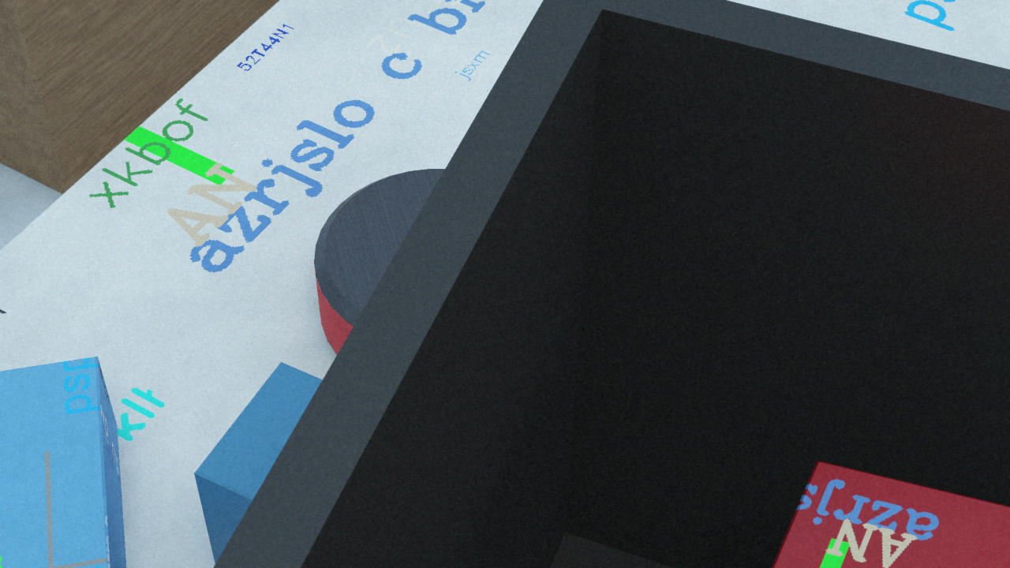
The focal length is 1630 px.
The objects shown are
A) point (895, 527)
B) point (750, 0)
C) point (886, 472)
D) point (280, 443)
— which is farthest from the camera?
point (750, 0)

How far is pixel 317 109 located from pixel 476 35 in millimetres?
80

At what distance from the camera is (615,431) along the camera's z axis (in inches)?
18.98

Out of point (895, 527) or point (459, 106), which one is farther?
point (459, 106)

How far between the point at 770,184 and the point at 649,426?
0.110 meters

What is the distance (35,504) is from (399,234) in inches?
6.18

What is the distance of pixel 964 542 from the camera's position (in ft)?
1.143

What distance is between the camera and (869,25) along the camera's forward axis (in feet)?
2.321

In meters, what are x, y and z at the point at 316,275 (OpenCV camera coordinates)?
(-0.065, -0.003, 0.567)

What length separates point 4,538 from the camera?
1.593 feet

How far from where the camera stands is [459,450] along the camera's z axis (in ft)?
1.173

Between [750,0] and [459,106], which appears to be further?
[750,0]

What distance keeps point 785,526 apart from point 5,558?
231 mm

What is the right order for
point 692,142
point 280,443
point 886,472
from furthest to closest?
point 280,443, point 886,472, point 692,142

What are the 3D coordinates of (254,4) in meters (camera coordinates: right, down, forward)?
(-0.309, -0.345, 2.010)

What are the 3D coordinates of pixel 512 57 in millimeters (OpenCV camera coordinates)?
(2, -50, 358)

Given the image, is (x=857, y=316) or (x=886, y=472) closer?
(x=857, y=316)

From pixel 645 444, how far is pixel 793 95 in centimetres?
14.8

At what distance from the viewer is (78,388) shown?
1.715 feet

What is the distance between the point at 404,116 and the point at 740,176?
0.296 m

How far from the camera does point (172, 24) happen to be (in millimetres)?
1878

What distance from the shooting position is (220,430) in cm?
56.1

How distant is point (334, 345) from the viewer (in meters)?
0.576
